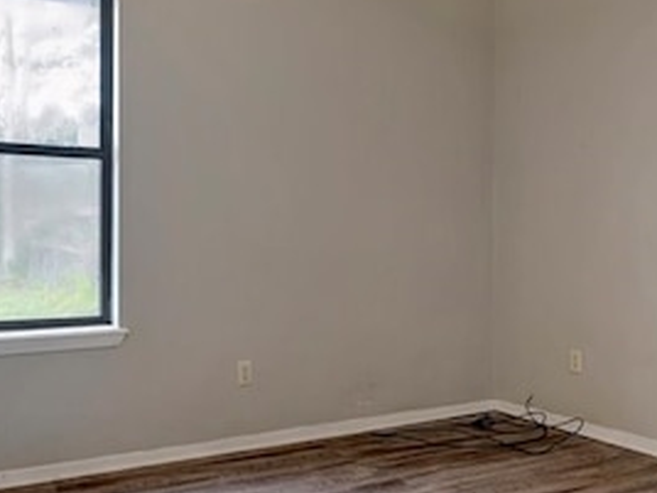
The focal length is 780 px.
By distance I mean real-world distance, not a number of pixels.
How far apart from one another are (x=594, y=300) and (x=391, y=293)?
1.06m

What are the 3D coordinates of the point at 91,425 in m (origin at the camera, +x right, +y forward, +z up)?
(-1.05, 3.45, -0.79)

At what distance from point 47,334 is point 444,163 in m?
2.38

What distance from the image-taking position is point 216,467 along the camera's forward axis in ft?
11.7

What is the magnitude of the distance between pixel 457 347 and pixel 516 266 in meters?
0.58

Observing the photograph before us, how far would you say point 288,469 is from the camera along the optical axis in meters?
3.57

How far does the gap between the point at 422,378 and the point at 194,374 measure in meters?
1.39

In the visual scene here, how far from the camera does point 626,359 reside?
13.1ft

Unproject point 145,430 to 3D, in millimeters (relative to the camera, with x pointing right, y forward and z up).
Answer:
(-844, 3585, -841)

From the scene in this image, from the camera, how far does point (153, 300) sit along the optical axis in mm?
3588

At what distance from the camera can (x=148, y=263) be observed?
141 inches

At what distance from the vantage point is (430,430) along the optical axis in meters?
4.28

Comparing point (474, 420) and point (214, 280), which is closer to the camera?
point (214, 280)

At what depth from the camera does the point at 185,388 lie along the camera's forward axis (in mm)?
3680

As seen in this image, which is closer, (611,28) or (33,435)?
(33,435)

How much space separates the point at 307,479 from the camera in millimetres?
3438

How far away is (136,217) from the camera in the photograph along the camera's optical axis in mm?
3528

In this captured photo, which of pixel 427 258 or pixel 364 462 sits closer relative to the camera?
pixel 364 462

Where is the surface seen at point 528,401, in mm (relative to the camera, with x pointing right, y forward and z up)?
(1131, 4526, -874)

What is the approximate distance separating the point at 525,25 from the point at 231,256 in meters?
2.19

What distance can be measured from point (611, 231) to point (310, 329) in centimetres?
163
